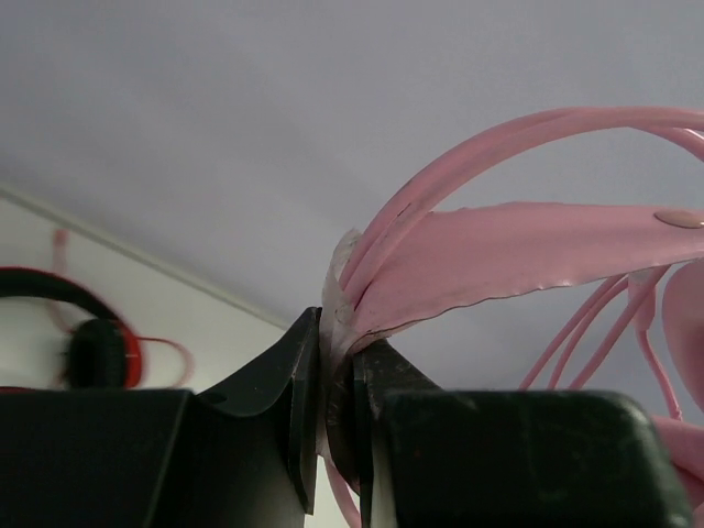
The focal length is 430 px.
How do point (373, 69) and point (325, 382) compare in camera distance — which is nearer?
point (325, 382)

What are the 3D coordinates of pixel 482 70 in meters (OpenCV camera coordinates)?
(0.136, -0.214, 0.458)

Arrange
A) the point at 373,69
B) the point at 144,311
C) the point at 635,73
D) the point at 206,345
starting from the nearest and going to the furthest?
the point at 373,69 < the point at 635,73 < the point at 144,311 < the point at 206,345

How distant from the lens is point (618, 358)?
821 millimetres

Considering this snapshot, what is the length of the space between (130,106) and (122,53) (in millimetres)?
54

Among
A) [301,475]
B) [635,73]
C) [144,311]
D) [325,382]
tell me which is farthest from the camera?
[144,311]

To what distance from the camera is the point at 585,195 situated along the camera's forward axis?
604 mm

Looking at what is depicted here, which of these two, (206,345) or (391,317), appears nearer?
(391,317)

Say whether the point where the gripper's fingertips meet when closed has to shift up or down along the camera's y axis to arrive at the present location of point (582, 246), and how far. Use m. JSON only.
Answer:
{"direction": "up", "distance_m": 0.022}

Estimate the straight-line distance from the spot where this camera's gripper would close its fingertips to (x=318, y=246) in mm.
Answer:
480

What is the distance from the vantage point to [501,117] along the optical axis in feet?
1.641

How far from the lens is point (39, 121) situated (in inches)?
17.85

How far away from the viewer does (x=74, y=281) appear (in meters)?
0.506

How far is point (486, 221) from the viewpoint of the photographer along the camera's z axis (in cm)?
11.9

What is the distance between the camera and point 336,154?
1.690ft

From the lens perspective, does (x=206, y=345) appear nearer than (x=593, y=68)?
No

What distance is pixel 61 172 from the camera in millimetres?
499

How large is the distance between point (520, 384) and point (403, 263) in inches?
38.94

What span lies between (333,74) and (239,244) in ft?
0.900

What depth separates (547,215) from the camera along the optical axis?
0.117m

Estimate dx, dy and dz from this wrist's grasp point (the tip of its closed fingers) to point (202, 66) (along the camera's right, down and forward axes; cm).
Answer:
(-14.7, -22.0, 27.8)

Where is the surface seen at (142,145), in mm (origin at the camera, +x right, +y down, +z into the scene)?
(-242, -141, 485)

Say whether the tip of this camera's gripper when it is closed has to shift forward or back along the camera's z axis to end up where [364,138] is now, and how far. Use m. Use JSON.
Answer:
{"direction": "forward", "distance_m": 0.353}

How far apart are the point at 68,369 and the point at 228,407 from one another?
469mm

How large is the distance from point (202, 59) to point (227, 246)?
0.257 m

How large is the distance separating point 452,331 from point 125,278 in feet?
1.833

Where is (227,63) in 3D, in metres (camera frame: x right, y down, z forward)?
(-0.128, -0.207, 0.428)
